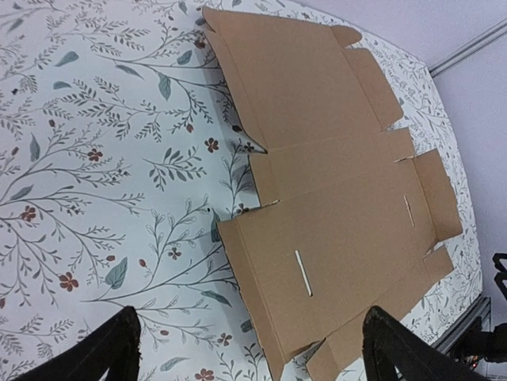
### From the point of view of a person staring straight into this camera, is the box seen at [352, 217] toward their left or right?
left

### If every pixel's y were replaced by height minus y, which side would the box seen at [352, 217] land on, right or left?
right

